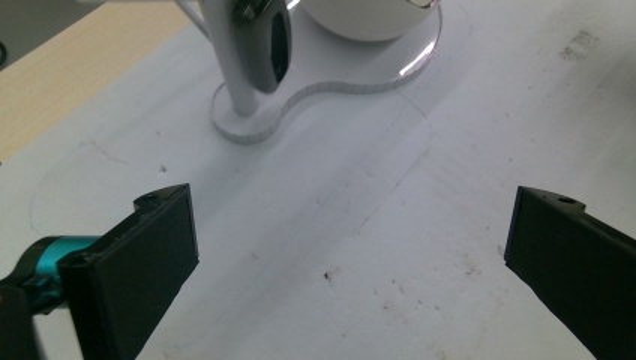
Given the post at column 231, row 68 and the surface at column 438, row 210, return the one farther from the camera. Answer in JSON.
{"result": "surface at column 438, row 210"}
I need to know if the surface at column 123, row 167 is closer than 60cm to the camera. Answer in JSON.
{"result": true}
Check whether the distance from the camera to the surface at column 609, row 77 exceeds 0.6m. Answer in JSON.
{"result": false}
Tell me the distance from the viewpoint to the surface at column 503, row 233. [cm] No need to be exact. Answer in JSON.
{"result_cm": 27}
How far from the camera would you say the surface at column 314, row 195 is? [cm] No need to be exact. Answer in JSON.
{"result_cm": 27}
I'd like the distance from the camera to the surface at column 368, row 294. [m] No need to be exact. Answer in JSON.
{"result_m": 0.25}
